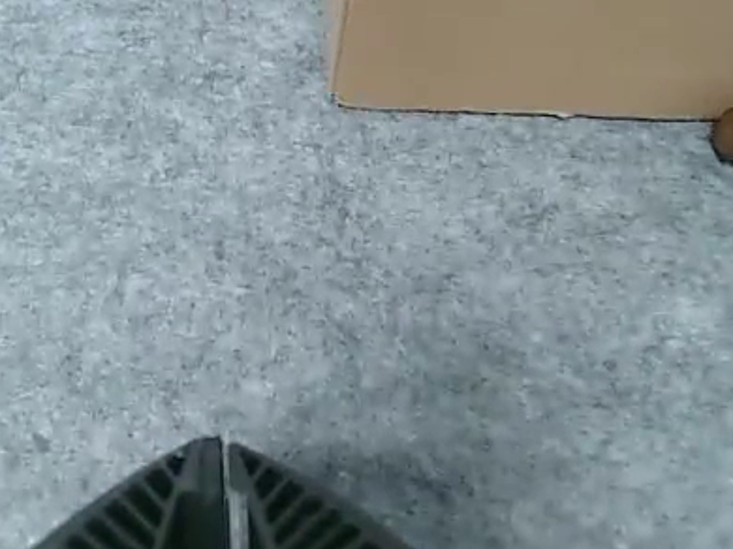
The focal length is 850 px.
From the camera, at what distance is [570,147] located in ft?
0.820

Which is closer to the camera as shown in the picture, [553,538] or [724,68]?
[553,538]

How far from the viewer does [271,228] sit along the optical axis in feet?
0.721

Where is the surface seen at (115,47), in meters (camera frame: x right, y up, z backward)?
(-0.074, 0.067, -0.247)

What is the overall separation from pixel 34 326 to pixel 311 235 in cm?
7.3

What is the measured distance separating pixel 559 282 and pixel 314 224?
0.210 feet

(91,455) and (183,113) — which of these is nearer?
(91,455)

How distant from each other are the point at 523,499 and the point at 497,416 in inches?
0.78

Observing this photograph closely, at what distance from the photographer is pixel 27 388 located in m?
0.186

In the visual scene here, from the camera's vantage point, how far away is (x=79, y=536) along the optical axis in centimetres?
10.1

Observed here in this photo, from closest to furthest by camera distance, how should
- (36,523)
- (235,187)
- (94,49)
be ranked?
1. (36,523)
2. (235,187)
3. (94,49)

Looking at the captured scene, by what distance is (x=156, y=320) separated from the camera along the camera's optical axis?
0.656ft

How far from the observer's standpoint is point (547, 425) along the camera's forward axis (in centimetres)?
20.1

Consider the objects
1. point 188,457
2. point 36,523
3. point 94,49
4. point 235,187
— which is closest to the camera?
point 188,457

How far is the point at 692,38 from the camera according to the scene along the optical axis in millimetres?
244

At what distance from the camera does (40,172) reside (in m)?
0.219

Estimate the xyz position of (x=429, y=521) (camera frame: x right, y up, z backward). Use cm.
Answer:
(1.4, -5.4, -18.4)

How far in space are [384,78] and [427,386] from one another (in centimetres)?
8.8

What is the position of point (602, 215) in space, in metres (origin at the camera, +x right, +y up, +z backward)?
(0.063, 0.016, -0.238)

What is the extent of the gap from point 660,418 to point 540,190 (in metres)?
0.069

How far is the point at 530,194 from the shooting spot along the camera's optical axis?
23.8 cm

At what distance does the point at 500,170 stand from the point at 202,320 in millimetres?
95

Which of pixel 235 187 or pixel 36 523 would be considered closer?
pixel 36 523
